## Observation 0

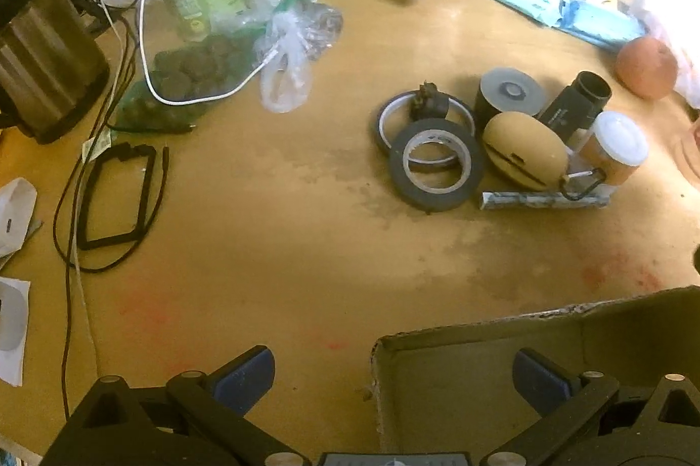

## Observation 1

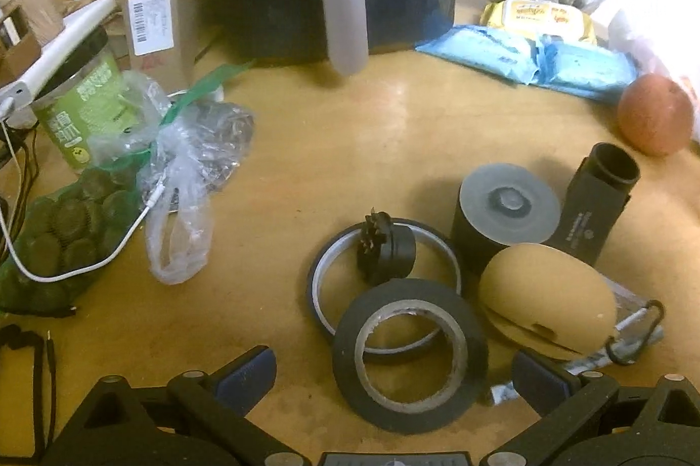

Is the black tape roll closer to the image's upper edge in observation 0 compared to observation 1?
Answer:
yes
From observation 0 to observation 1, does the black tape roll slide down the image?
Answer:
yes
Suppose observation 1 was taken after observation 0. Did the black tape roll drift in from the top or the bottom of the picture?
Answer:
the top
